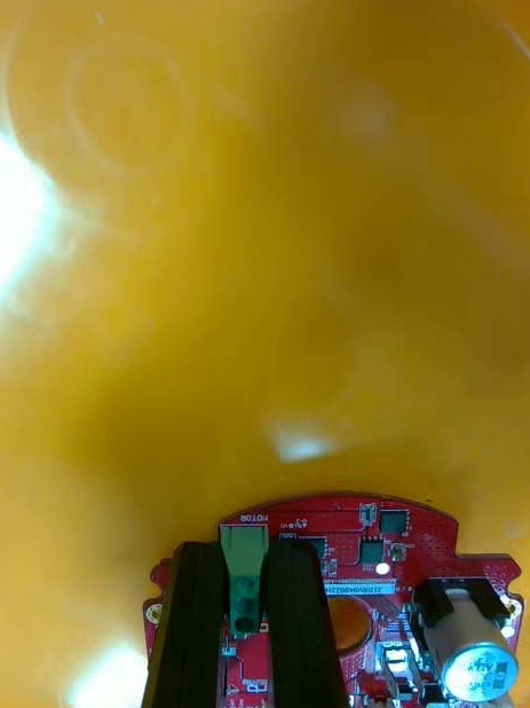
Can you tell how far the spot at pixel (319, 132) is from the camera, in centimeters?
7.5 centimeters
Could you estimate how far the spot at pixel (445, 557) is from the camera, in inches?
4.5 inches
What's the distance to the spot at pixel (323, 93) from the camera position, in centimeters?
7.3 centimeters
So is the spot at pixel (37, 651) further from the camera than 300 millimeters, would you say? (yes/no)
no
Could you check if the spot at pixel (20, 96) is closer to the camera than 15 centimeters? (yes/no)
yes
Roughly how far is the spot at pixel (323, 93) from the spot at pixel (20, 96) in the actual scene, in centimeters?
4.8 centimeters
